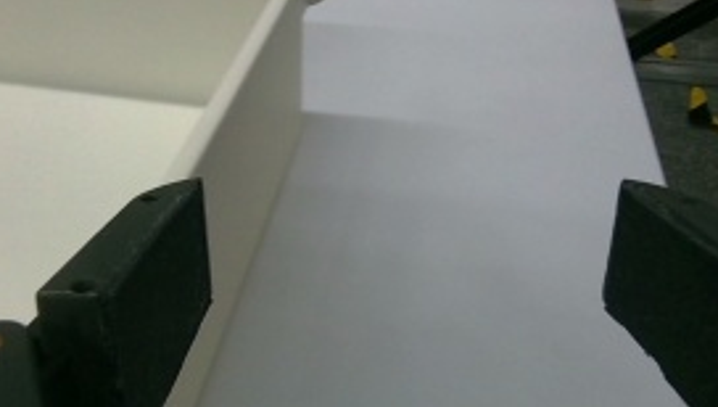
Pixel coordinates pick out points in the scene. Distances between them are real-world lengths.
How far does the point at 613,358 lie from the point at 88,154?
20.0 centimetres

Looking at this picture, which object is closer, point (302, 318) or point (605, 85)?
point (302, 318)

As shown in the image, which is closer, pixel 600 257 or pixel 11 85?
pixel 600 257

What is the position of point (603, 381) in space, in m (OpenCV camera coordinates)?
(0.069, 0.050, 0.165)

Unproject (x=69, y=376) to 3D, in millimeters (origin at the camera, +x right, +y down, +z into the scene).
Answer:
(-33, 19, 65)

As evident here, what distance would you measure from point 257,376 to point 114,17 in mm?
154

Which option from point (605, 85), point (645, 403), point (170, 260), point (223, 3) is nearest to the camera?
point (170, 260)

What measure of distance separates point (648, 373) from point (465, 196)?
0.264 feet

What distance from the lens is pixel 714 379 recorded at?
2.99 inches

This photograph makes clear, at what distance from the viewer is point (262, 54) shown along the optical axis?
146 mm

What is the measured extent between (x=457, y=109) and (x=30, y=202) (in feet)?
0.560

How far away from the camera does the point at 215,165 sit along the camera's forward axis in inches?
5.09

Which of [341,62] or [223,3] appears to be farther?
[341,62]

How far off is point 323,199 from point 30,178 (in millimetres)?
113

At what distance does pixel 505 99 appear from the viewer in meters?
0.246

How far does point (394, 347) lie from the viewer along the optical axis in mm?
172

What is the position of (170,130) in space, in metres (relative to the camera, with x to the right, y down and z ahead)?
(-0.077, -0.030, 0.233)

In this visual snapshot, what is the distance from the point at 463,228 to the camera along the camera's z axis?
20.1cm

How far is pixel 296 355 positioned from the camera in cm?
17.1

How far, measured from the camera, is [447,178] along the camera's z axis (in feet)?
0.711

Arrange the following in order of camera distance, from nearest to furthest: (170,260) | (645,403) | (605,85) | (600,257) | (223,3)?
(170,260), (645,403), (600,257), (223,3), (605,85)

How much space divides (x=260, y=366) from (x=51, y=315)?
0.111m

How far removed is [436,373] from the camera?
167 mm
